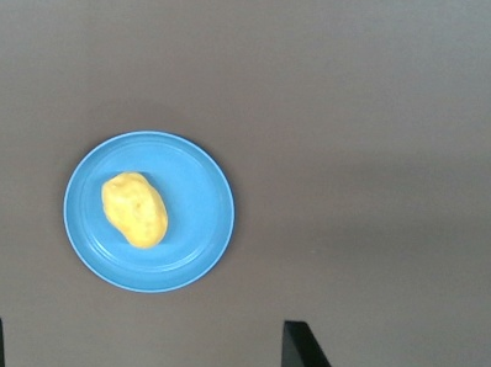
Where along the depth axis is the potato at (135, 211), counting from the camera in centimetres?
=> 51.8 centimeters.
What would the potato at (135, 211) measure tip to tip in centimetres?
=> 8.7 centimeters.
For my lab report, what is the width of the potato at (135, 211) in centimetres?
=> 5.9 centimeters.
